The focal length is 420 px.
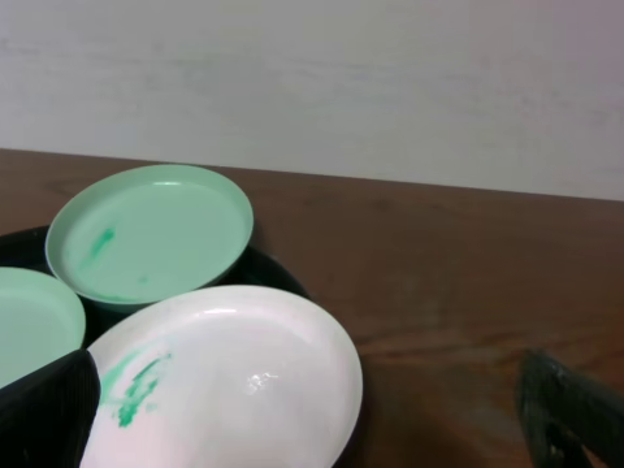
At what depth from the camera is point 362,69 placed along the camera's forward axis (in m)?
0.534

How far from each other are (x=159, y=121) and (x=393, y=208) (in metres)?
0.339

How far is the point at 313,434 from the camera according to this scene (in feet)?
0.819

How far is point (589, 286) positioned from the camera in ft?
1.420

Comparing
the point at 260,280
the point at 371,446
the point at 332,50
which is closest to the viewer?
the point at 371,446

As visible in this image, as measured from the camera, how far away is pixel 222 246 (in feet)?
1.261

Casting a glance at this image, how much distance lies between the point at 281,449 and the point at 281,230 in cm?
26.6

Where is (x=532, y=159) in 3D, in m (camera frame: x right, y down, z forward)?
(0.306, -0.104, 0.592)

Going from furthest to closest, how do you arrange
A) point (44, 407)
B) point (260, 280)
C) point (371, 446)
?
point (260, 280), point (371, 446), point (44, 407)

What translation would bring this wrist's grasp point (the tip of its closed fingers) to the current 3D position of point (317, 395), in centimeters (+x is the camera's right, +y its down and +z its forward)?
(0.7, 6.9, 17.5)

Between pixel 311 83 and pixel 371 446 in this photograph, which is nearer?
pixel 371 446

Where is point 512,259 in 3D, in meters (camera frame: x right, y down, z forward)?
(0.218, 0.027, 0.463)

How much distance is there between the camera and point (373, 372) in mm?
313

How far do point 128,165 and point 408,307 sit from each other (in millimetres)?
436

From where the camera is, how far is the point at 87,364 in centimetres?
9.1

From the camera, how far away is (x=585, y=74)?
0.532 m

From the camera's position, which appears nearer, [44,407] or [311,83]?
[44,407]

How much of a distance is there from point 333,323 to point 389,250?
0.589 feet

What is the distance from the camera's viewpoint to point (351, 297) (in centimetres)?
38.7

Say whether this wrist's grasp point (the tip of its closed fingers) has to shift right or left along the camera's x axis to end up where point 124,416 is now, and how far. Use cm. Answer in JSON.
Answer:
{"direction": "left", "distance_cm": 11.0}

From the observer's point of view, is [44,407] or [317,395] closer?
[44,407]

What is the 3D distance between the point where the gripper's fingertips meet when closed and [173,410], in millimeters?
199

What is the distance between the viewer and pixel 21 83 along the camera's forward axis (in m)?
0.550

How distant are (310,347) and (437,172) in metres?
0.395

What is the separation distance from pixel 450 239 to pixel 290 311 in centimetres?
25.2

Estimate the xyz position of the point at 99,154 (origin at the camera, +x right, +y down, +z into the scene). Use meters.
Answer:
(-0.309, -0.116, 0.600)

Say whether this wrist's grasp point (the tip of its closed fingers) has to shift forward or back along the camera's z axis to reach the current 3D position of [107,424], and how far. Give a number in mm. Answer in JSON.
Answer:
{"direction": "forward", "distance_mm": 150}
